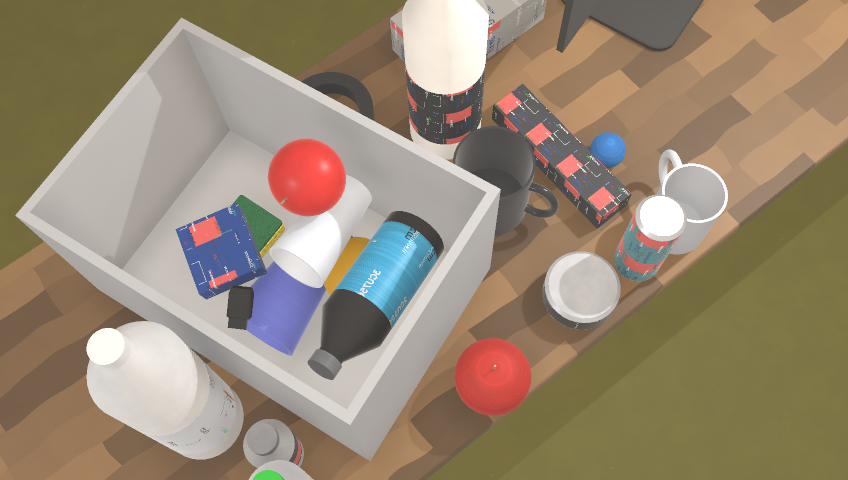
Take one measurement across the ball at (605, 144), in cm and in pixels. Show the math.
Real span ~ 4.2 cm
Edge pixels: (597, 136), (621, 160)
Span in the image = sqrt((621 - 597)**2 + (160 - 136)**2) = 34 px
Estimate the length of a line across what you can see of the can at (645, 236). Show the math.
Real span ~ 5.0 cm
Edge pixels: (627, 227), (671, 249)
Span in the image = sqrt((671 - 627)**2 + (249 - 227)**2) = 49 px
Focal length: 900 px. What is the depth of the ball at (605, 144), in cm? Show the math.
Depth = focal length * real span / span in the image = 900 * 4.2 / 34 = 111.2 cm
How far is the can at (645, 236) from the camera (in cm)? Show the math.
Depth = focal length * real span / span in the image = 900 * 5.0 / 49 = 91.8 cm
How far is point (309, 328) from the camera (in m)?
1.030
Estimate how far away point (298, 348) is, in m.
1.022
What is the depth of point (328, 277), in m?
0.950
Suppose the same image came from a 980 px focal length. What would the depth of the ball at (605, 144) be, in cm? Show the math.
Depth = focal length * real span / span in the image = 980 * 4.2 / 34 = 121.1 cm
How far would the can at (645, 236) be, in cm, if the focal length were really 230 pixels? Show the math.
Depth = focal length * real span / span in the image = 230 * 5.0 / 49 = 23.5 cm
